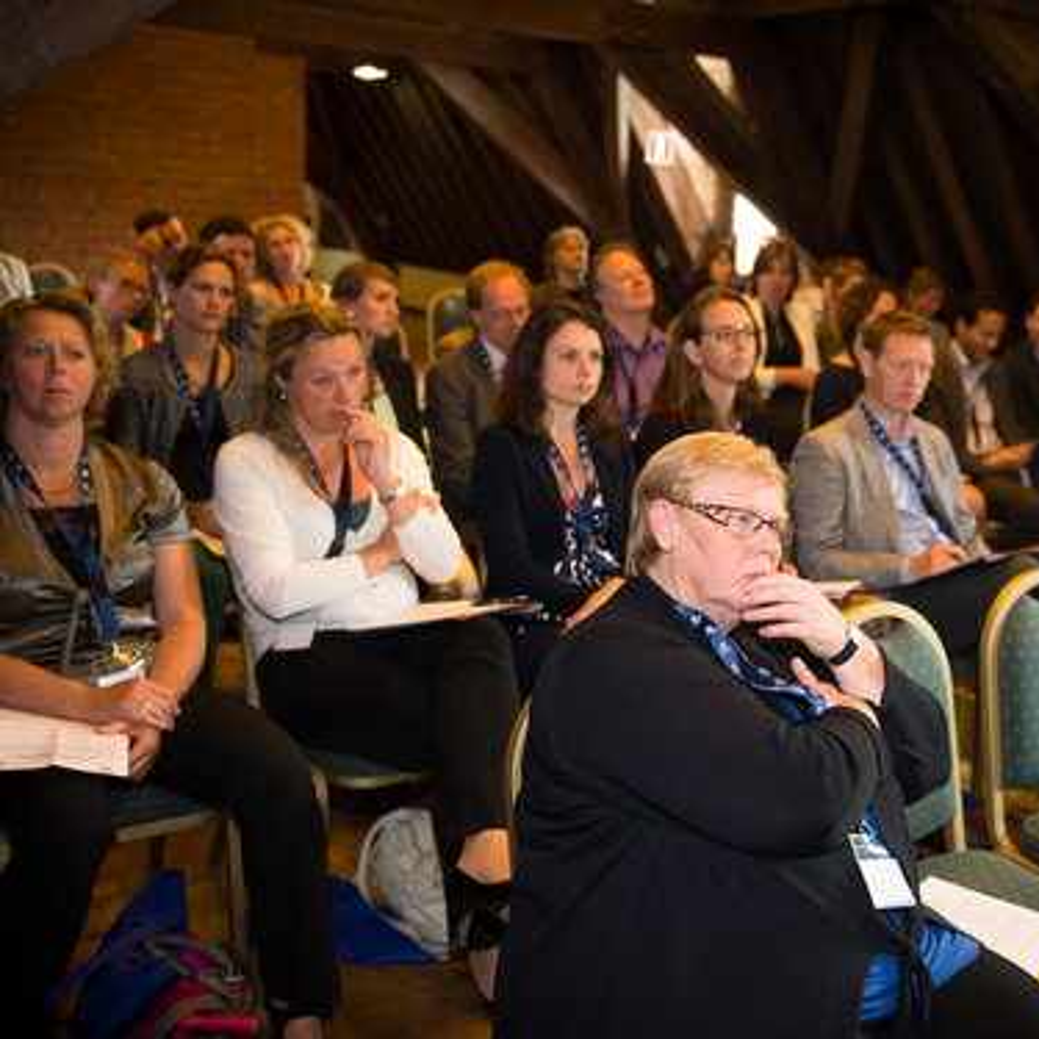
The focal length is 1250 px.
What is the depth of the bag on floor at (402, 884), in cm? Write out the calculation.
Edge pixels: (415, 807), (437, 960)
Actual size ≈ 31.6 cm
Apparent size = √((437 - 415)² + (960 - 807)²) = 155 px
Distance = focal length × actual size / apparent size = 1250 × 31.6 / 155 = 254.8 cm
